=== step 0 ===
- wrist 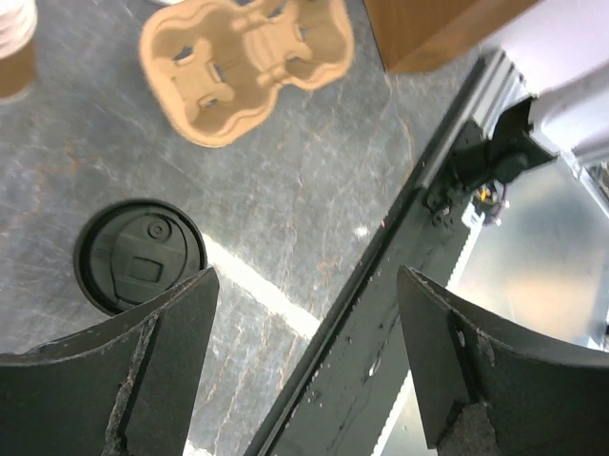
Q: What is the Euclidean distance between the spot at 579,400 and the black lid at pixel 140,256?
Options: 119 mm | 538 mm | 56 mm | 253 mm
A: 253 mm
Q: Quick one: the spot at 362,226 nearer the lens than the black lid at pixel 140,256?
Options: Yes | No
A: No
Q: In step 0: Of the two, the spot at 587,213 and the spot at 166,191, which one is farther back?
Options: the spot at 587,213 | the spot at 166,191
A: the spot at 587,213
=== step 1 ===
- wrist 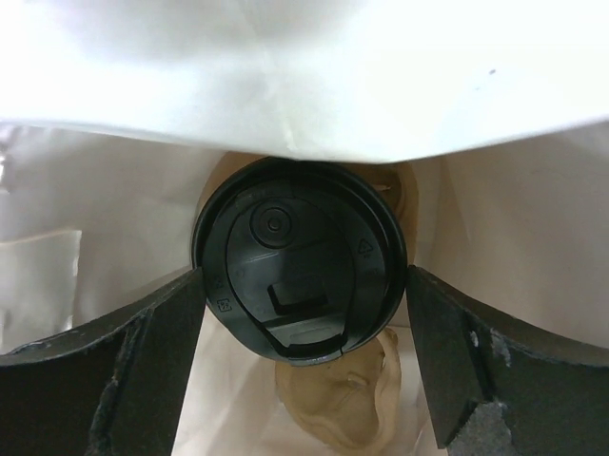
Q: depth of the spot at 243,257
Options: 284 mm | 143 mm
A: 143 mm
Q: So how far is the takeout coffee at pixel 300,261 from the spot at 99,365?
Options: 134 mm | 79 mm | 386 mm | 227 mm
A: 79 mm
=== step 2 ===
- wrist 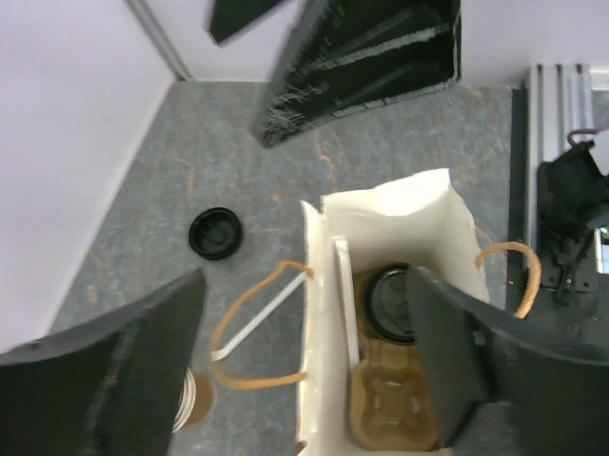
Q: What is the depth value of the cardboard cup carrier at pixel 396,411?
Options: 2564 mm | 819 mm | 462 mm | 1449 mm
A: 462 mm
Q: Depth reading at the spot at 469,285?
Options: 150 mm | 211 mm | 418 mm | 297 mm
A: 297 mm
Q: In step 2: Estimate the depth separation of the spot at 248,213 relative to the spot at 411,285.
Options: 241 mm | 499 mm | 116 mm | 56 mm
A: 499 mm
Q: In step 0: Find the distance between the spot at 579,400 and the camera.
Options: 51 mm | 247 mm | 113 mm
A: 51 mm
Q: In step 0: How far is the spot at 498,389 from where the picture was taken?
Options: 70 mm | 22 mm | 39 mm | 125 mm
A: 70 mm
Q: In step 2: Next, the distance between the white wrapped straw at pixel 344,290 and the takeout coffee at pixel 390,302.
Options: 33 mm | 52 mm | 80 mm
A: 52 mm
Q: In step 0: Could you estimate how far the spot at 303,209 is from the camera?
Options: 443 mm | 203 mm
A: 443 mm
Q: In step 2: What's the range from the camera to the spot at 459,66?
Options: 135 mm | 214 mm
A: 135 mm
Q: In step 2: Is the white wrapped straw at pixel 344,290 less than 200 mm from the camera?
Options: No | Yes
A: No
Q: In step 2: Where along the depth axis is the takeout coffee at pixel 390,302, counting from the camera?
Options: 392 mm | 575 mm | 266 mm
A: 392 mm
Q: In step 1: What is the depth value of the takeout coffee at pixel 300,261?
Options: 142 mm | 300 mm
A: 142 mm
